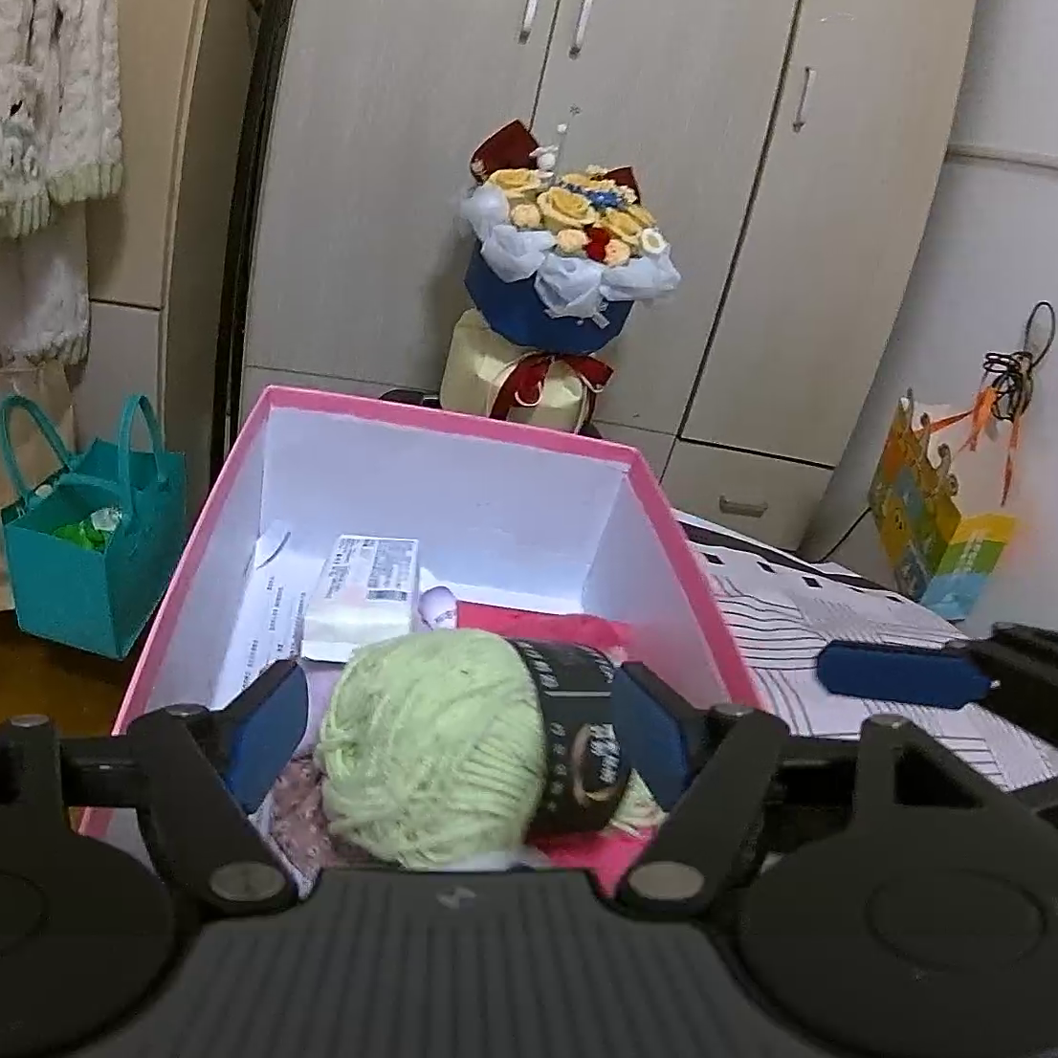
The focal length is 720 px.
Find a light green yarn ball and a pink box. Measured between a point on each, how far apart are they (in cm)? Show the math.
Light green yarn ball: pixel (430, 748), depth ≈ 18.5 cm
Pink box: pixel (516, 516), depth ≈ 39.9 cm
Gap in the image plane ≈ 7.3 cm
Depth gap = 39.9 - 18.5 = 21.4 cm
Straight-line distance = sqrt(gap in the image plane^2 + depth gap^2) = sqrt(7.3^2 + 21.4^2) = 22.6 cm
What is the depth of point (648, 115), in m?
0.88
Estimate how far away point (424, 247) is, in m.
0.97
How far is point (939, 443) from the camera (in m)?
0.78
